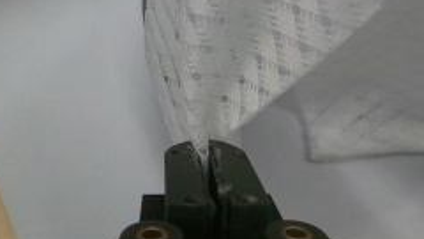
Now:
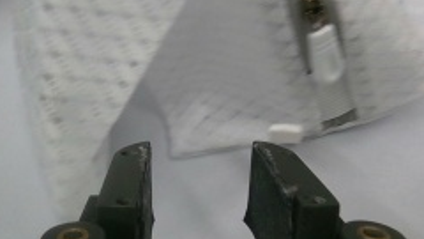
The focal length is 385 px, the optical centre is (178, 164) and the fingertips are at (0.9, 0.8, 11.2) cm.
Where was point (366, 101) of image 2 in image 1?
out of view
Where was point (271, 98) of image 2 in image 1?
out of view
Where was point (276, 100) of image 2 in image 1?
out of view
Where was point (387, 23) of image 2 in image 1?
out of view
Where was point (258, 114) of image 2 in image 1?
out of view
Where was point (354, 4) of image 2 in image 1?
out of view
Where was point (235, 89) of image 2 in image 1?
[404, 85]
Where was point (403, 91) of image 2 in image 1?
out of view
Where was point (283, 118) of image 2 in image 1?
out of view
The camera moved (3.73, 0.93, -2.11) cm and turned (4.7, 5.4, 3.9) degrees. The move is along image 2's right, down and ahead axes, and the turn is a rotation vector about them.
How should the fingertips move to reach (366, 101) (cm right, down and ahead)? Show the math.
In image 1: out of view, so can't triangulate
Depth by eye ≈ 14.8 cm
Right of the camera = (x - centre x) × depth / focal length = (366 - 178) × 14.8 / 385 = 7.2 cm
Down from the camera = (y - centre y) × depth / focal length = (101 - 164) × 14.8 / 385 = -2.4 cm
From the fingertips = (right, down, depth) - fingertips = (7.2, -2.4, 14.8) - (0.9, 0.8, 11.2) = (6.3, -3.2, 3.6) cm
Would the fingertips close on that exact spot? no
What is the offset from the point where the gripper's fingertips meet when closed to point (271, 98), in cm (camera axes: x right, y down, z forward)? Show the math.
In image 1: out of view, so can't triangulate
Depth by eye ≈ 15.5 cm
Right of the camera = (x - centre x) × depth / focal length = (271 - 178) × 15.5 / 385 = 3.7 cm
Down from the camera = (y - centre y) × depth / focal length = (98 - 164) × 15.5 / 385 = -2.7 cm
From the fingertips = (right, down, depth) - fingertips = (3.7, -2.7, 15.5) - (0.9, 0.8, 11.2) = (2.8, -3.5, 4.3) cm
Would the fingertips close on that exact spot? no
